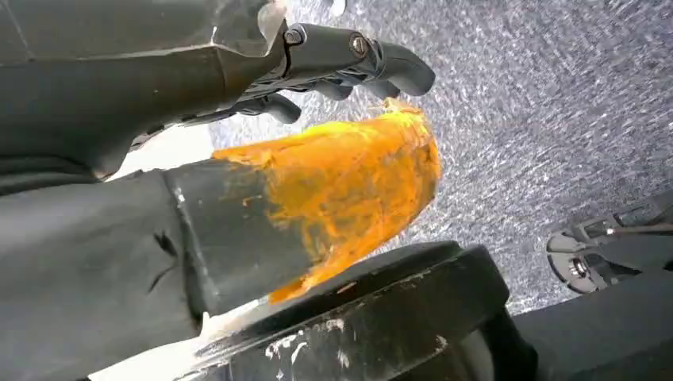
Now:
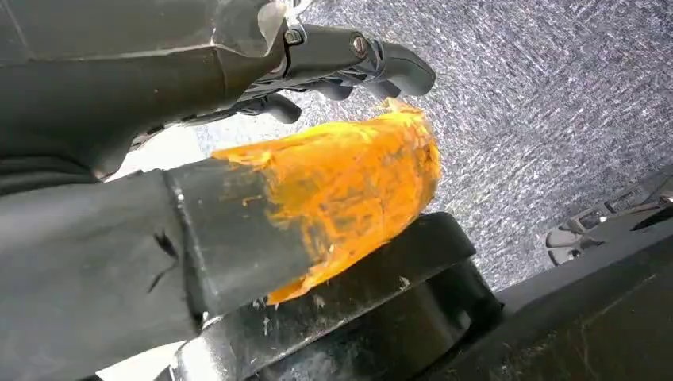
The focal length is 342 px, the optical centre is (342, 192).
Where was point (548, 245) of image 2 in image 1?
[548, 249]
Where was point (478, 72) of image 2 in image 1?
[501, 63]
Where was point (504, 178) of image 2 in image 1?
[512, 177]
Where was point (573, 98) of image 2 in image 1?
[597, 101]
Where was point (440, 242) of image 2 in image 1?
[478, 289]
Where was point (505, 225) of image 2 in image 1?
[507, 223]
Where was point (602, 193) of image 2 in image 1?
[612, 203]
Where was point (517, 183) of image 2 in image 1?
[526, 183]
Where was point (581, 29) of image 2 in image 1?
[618, 29]
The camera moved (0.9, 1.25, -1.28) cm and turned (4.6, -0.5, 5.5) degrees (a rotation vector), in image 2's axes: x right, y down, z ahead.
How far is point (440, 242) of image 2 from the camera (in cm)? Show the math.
Match in image 1: (478, 289)
Lens distortion: small
With the camera's turn undone = (478, 289) rotated by (-4.6, 0.5, -5.5) degrees = (495, 306)
Disparity in y = 306 - 242 = 64 px
Pixels from centre = 306 - 192 = 114 px
Depth = (focal length * move down - pixels from centre * move ahead) / disparity = (342 * 1.25 - 114 * (-1.28)) / 64 = (427.5 - (-145.92)) / 64 = 573.42 / 64 = 9.0 cm
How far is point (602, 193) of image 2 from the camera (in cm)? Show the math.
Match in image 1: (612, 203)
Lens distortion: small
With the camera's turn undone = (612, 203) rotated by (-4.6, 0.5, -5.5) degrees = (619, 204)
Disparity in x = 619 - 602 = 17 px
Pixels from centre = 619 - 342 = 277 px
Depth = (focal length * move right - pixels from centre * move ahead) / disparity = (342 * 0.9 - 277 * (-1.28)) / 17 = (307.8 - (-354.56)) / 17 = 662.36 / 17 = 39.0 cm
